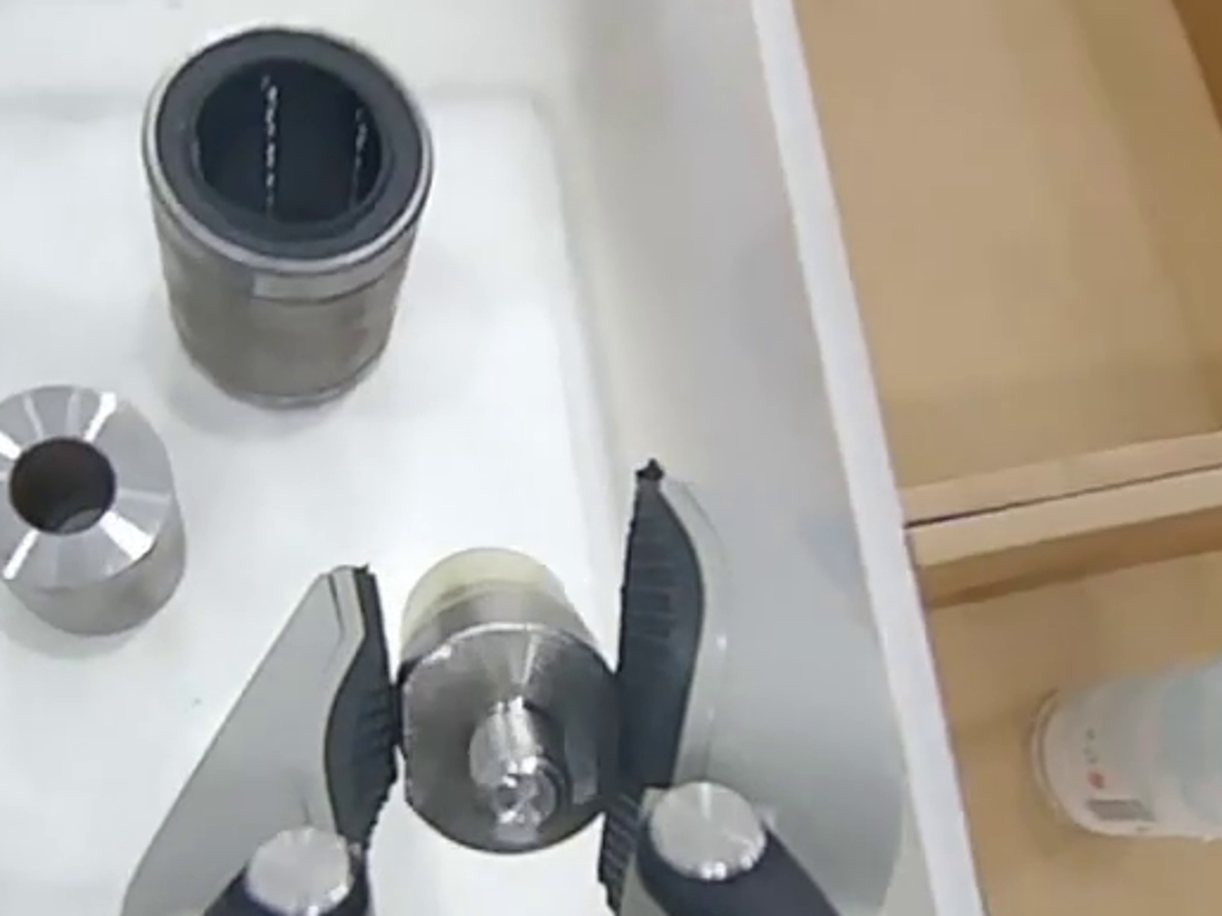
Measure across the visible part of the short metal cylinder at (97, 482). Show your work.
True size ≈ 3.8 cm
Endpoints: (0, 581), (152, 428)
Size in the image = √((152 - 0)² + (581 - 428)²) = 216 px
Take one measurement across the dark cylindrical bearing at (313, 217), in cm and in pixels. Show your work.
True size ≈ 4.5 cm
Endpoints: (155, 217), (418, 217)
Size in the image = 418 - 155 = 263 px
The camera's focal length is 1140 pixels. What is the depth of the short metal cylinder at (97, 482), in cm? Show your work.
Distance = focal length · true size / size in the image = 1140 · 3.8 / 216 = 20.1 cm
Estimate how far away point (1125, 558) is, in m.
0.28
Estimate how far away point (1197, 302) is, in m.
0.33
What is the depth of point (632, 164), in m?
0.26
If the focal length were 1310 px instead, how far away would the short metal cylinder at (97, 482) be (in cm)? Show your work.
Distance = focal length · true size / size in the image = 1310 · 3.8 / 216 = 23.0 cm
